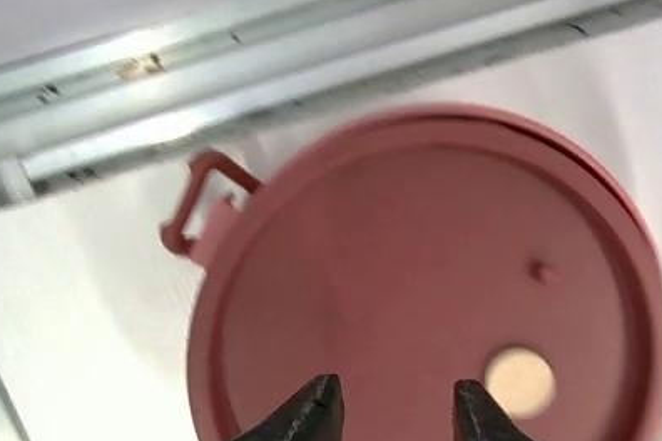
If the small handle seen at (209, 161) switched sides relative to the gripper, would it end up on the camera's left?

No.

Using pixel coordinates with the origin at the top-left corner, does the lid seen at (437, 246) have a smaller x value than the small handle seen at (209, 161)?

No.

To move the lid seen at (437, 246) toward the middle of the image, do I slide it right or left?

Left.

